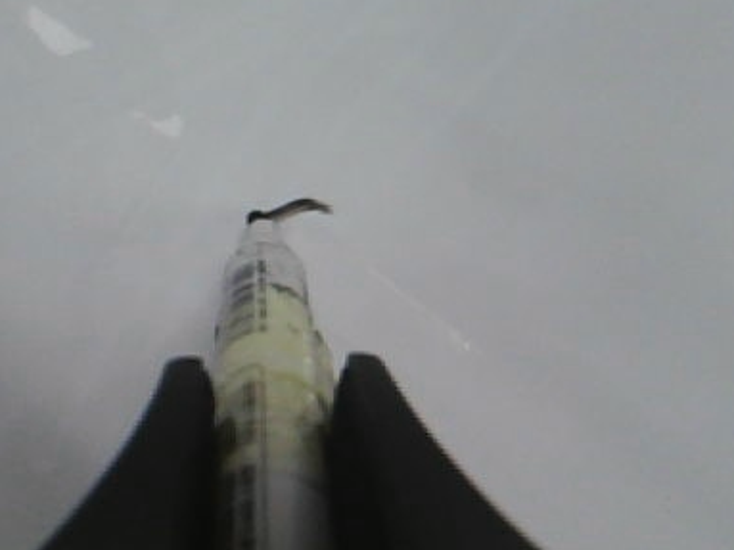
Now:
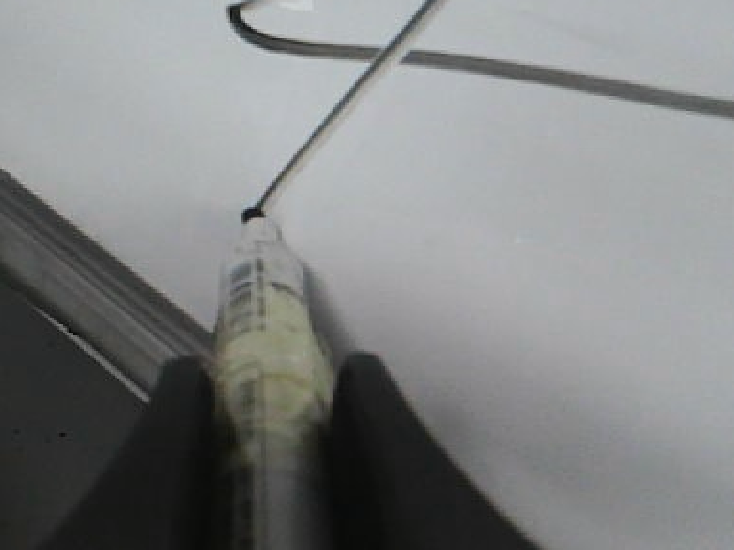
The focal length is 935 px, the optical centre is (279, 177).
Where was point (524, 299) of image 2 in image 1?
out of view
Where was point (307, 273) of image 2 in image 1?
hidden
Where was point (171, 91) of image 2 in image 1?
[4, 312]
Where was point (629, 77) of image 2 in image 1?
hidden
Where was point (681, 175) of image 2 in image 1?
hidden
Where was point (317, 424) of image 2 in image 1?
on the gripper
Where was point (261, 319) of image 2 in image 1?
moved
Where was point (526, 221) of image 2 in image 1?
hidden
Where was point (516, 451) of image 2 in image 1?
out of view
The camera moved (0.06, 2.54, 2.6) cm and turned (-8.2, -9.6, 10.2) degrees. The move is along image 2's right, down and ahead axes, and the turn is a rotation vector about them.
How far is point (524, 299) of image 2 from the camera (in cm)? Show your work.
In image 1: out of view, so can't triangulate
Depth by eye ≈ 17.0 cm
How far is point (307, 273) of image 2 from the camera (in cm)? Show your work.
In image 1: hidden, so can't triangulate
Depth by eye ≈ 19.2 cm
